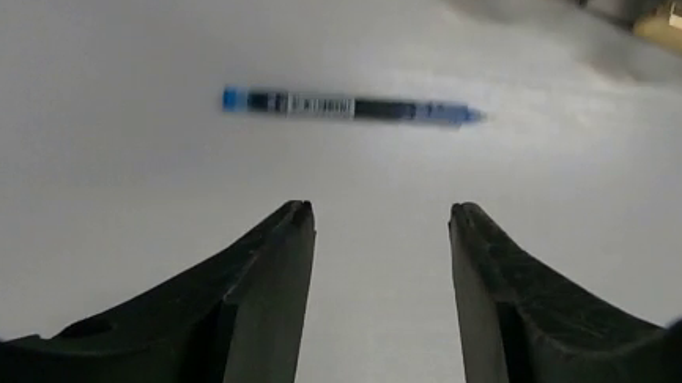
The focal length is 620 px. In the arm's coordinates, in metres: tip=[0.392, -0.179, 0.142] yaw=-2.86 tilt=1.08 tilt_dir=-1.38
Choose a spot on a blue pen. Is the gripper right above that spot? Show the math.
Blue pen: pixel (238, 98)
Spot straight below the gripper: (342, 236)
Error right in the image ≈ -0.047 m
Error up in the image ≈ 0.060 m
Image right, in the arm's axes = (cos(yaw), sin(yaw)) = (cos(-2.86), sin(-2.86)) = (-0.961, -0.278)
Image up, in the arm's axes = (-sin(yaw), cos(yaw)) = (0.278, -0.961)
Move = error right × image right + error up × image up = -0.047 × (-0.961, -0.278) + 0.060 × (0.278, -0.961) = (0.062, -0.045) m
Goal = tip + move = (0.392, -0.179) + (0.062, -0.045) = (0.454, -0.224) m
Length of the move = √(0.062² + (-0.045)²) = 0.077 m
Lined up (within 0.02 m)? 0.077 ≥ 0.02, so no
